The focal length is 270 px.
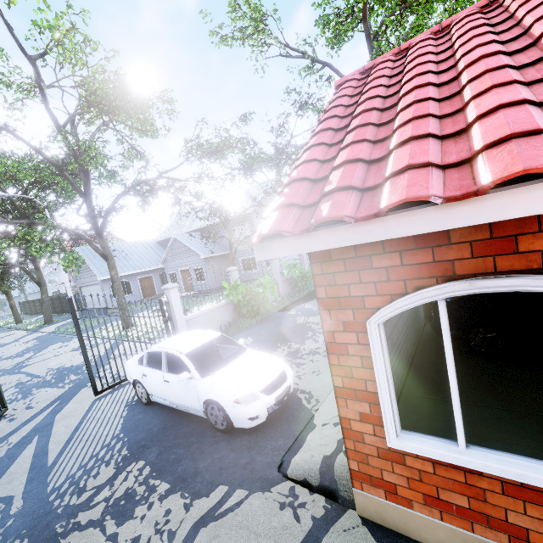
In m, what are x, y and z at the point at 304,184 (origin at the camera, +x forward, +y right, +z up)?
(2.72, 0.33, 0.87)

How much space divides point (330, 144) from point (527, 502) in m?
3.74

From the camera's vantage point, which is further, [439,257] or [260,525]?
[260,525]

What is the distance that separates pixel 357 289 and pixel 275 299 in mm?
12347

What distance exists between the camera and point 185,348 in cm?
600

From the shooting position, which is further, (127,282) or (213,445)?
(127,282)

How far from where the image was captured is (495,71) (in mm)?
2240

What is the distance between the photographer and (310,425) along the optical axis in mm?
4754

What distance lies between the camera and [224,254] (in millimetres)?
25422

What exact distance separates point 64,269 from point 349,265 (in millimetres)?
12485

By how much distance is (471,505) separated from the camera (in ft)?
7.91

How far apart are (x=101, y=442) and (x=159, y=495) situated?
2448 mm

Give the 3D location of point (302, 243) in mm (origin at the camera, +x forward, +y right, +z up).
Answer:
(2299, 262, 241)

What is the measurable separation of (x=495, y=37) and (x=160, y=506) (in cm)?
688

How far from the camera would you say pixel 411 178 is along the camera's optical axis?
72.0 inches

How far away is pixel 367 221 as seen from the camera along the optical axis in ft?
6.43

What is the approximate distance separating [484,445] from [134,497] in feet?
15.9

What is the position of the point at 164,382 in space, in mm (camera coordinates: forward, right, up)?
(5941, -2349, -2423)

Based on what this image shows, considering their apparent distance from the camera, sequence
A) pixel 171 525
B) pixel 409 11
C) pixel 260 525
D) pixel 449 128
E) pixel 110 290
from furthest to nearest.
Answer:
1. pixel 110 290
2. pixel 409 11
3. pixel 171 525
4. pixel 260 525
5. pixel 449 128

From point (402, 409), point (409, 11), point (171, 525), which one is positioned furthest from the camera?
point (409, 11)

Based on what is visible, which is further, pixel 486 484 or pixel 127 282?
pixel 127 282

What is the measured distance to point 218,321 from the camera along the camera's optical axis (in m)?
11.5

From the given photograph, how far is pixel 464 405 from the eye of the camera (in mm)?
4043
